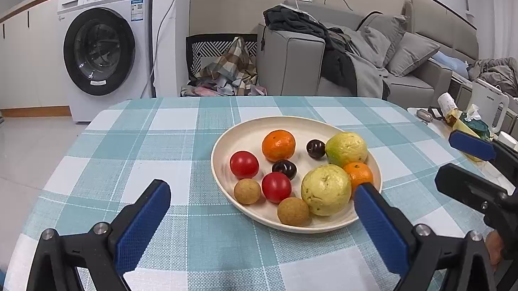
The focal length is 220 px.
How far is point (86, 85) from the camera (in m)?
0.908
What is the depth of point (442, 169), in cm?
9.6
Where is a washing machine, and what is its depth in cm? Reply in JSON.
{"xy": [103, 18], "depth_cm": 80.1}
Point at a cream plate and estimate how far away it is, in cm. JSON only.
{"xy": [246, 135], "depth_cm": 29.9}
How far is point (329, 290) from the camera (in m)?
0.127
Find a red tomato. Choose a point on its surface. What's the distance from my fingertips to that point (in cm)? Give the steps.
Where the fingertips would meet: pixel (260, 175), depth ≈ 13.1 cm
Red tomato: pixel (244, 166), depth ≈ 22.1 cm
Ahead = object depth − fingertip depth = 22.1 − 13.1 = 9.0 cm
Right of the fingertips ≈ -1.6 cm
Down from the fingertips ≈ 1.4 cm
Total distance = √(ahead² + right² + down²) = √(9.0² + (-1.6)² + 1.4²) = 9.2 cm
